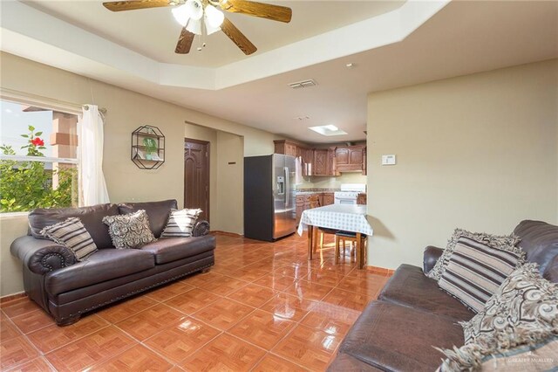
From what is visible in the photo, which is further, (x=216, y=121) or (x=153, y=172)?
(x=216, y=121)

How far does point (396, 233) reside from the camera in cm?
326

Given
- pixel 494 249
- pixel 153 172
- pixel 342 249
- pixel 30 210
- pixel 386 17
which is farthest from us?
pixel 342 249

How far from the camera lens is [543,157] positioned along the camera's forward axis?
2520mm

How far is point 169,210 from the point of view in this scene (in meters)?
3.41

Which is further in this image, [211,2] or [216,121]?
[216,121]

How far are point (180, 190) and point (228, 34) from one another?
2869 mm

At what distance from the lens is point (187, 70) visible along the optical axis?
3225 millimetres

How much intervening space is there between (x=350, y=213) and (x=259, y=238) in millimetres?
2209

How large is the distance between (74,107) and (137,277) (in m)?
2.09

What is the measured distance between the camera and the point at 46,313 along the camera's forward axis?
2.21 metres

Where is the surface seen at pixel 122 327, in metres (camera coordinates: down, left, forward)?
(1.14, 1.27, 2.02)

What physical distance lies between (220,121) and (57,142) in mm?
2503

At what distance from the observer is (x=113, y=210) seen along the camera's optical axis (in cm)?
293

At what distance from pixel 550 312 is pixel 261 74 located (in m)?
2.93

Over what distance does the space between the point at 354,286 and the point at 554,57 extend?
303 cm

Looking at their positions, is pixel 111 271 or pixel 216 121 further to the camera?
pixel 216 121

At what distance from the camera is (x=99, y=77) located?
2.97 meters

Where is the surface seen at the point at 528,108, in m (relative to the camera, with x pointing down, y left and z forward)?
(-0.79, -2.56, 2.56)

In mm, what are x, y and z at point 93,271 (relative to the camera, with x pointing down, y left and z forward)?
(728, 1587, 2143)

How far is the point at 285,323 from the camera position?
2084 millimetres

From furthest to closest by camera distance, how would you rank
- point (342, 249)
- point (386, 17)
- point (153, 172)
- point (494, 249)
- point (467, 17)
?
point (342, 249)
point (153, 172)
point (386, 17)
point (467, 17)
point (494, 249)

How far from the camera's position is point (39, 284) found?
7.07 feet
